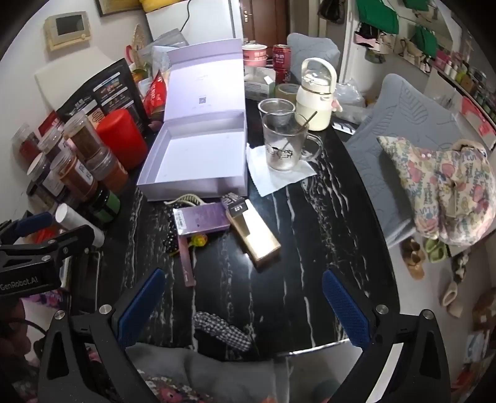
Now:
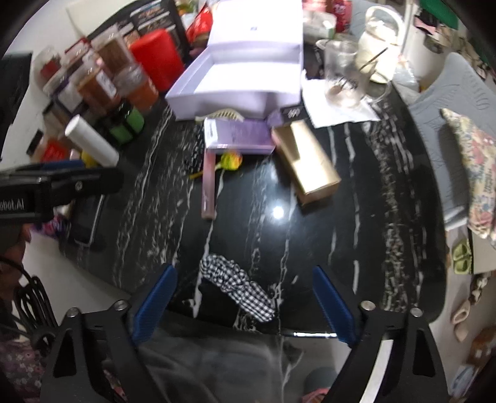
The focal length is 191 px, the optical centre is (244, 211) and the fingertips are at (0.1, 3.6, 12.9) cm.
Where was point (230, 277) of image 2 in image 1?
[215, 325]
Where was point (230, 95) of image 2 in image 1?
[189, 183]
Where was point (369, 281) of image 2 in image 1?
[319, 311]
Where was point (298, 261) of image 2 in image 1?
[261, 306]
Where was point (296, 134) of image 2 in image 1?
[245, 215]
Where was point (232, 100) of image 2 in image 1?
[191, 187]
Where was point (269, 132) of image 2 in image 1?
[224, 212]
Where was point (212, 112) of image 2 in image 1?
[177, 198]
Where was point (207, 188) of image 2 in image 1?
[185, 264]
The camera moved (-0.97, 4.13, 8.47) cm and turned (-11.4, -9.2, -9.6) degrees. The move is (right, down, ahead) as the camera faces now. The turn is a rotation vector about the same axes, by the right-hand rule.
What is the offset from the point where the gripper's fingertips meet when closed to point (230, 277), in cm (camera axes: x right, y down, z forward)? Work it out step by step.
Match in image 1: (215, 325)
Lens distortion: too large to triangulate
Depth ≈ 18.2 cm
Right of the camera ≈ -1.3 cm
Down from the camera ≈ 6.5 cm
From the fingertips = (right, down, depth) - fingertips = (-1.3, 6.5, 18.2) - (0.1, 3.6, 12.9) = (-1.4, 2.9, 5.3) cm
Would the fingertips close on that exact spot? no
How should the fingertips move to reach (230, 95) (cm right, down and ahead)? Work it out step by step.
Match in image 1: (189, 183)
Lens distortion: too large to triangulate
Depth ≈ 24.3 cm
Right of the camera ≈ -2.0 cm
Down from the camera ≈ -17.0 cm
From the fingertips = (right, down, depth) - fingertips = (-2.0, -17.0, 24.3) - (0.1, 3.6, 12.9) = (-2.1, -20.6, 11.4) cm
Would the fingertips close on that exact spot? no
